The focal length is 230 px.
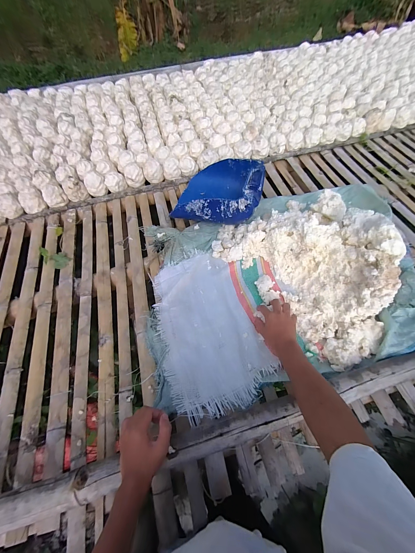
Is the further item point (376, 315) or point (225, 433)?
point (376, 315)

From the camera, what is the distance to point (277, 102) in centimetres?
117.2

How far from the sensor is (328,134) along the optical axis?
3.478 feet

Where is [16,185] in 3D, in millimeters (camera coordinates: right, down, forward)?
(-778, -371, 919)

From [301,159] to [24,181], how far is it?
1.22 metres

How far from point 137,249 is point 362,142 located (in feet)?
3.82

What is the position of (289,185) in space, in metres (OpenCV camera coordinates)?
(0.361, -0.398, 0.988)

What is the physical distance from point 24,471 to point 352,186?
1307 mm

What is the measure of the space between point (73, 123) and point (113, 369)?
3.889 feet

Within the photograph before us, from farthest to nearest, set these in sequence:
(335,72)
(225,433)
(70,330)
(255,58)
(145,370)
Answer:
(255,58) → (335,72) → (70,330) → (145,370) → (225,433)

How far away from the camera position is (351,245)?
2.094 feet

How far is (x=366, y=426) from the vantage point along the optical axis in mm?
1112

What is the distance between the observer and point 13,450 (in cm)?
54.1

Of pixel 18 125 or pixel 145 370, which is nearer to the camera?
pixel 145 370

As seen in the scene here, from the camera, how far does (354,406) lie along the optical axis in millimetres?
549

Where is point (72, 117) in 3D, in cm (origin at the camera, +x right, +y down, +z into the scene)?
(-68.0, -80.6, 114.0)

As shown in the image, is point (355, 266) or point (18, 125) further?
point (18, 125)

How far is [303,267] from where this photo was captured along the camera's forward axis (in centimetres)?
71.9

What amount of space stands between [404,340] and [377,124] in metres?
1.07

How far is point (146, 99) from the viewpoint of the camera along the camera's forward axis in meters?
1.23

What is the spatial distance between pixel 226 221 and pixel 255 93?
0.93 m

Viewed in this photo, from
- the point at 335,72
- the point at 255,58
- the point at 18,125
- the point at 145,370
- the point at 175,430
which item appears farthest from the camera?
the point at 255,58

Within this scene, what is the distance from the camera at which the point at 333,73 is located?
50.38 inches
